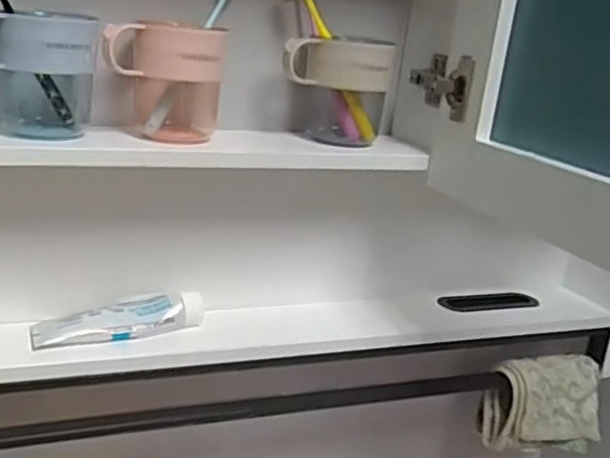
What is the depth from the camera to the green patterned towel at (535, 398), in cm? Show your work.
Edge pixels: (479, 405), (599, 405)
Real size across the line of sight ~ 14.4 cm
Size in the image = 599 - 479 = 120 px
Focal length ~ 660 px
Distance from the camera = focal length * real size / size in the image = 660 * 14.4 / 120 = 79.2 cm
